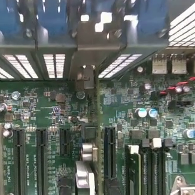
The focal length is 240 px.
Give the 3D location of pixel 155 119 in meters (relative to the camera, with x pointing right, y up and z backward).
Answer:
(0.054, -0.021, -0.227)

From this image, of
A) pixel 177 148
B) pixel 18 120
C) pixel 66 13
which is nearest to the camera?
pixel 66 13

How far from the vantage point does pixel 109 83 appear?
223mm

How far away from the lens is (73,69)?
6.44 inches

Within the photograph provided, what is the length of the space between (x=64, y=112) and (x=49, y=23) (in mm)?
124

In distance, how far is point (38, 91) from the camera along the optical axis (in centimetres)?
21.2

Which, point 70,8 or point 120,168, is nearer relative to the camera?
point 70,8

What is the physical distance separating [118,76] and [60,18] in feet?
0.395

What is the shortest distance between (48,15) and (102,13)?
0.084 feet

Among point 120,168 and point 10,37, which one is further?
point 120,168

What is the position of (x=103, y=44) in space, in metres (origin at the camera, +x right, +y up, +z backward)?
(0.002, 0.025, -0.112)

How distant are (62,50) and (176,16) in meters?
0.064

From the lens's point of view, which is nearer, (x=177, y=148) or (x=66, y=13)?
(x=66, y=13)

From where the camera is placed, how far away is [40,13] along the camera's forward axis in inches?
3.81

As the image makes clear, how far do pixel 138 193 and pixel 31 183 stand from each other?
9.4 cm

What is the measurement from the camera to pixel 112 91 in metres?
0.223

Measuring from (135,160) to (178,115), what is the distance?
6.5cm

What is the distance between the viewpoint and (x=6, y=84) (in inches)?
8.18

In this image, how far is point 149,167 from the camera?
220mm

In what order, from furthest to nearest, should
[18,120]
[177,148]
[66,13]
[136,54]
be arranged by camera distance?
[177,148] → [18,120] → [136,54] → [66,13]

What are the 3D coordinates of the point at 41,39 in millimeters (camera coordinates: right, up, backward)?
(-26, 26, -107)

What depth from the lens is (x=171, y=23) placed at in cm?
14.1

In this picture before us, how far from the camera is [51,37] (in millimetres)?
108
